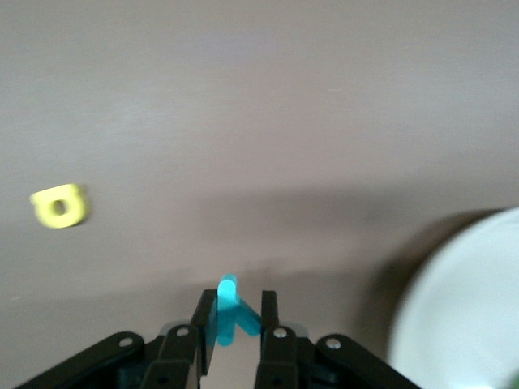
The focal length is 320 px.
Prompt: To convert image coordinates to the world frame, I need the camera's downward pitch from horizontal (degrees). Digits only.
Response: 84

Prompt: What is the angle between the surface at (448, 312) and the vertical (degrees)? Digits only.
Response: 87

